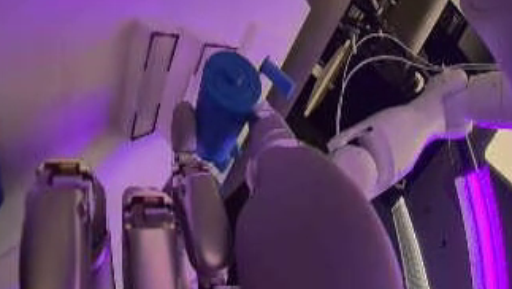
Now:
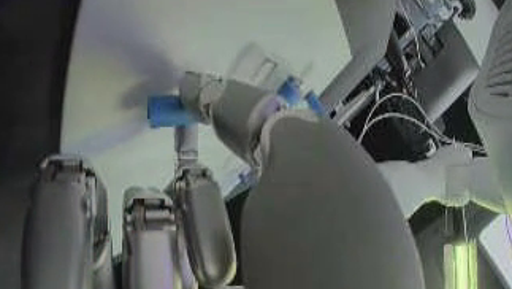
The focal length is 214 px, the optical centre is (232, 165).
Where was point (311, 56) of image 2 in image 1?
[249, 19]
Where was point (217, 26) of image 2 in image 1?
[58, 31]
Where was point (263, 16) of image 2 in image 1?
out of view
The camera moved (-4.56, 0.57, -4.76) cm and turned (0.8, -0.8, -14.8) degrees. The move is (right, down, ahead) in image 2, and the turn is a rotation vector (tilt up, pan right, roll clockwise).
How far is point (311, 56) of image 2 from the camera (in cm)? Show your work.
Match in image 1: (249, 19)
Lens distortion: too large to triangulate
Estimated depth ~ 21.8 cm
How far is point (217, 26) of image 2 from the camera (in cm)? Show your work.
Match in image 1: (58, 31)
Lens distortion: too large to triangulate
Estimated depth ~ 10.9 cm
